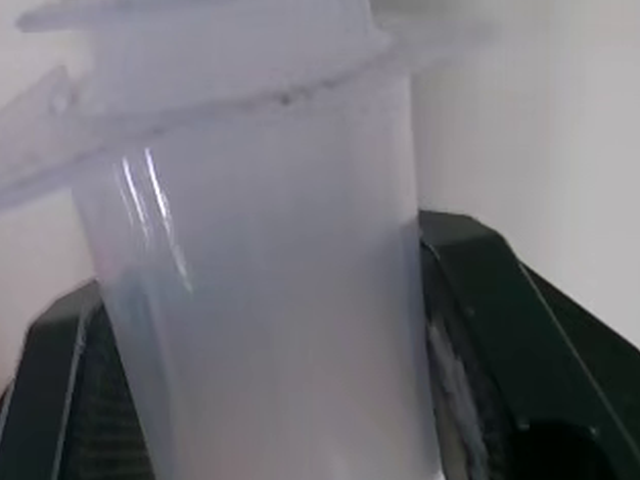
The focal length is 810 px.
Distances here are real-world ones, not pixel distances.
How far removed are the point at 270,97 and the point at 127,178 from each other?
0.014 metres

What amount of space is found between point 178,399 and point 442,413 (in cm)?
2.6

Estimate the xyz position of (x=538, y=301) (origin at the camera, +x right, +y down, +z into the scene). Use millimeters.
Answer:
(19, 5, 74)

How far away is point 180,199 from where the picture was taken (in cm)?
7.1

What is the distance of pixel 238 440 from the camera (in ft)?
0.262

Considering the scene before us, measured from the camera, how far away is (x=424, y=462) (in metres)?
0.087

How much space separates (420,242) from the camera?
0.279 feet

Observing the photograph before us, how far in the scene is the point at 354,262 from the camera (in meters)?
0.077

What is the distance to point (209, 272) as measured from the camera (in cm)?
7.3

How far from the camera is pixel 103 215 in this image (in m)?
0.071

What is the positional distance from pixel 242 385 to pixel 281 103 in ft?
0.090

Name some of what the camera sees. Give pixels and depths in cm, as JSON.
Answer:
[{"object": "syringe barrel", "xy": [264, 354], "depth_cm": 7.7}]

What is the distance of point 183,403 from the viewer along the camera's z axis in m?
0.078

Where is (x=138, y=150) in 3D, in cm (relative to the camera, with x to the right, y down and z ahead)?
(-1.6, -0.8, 6.8)
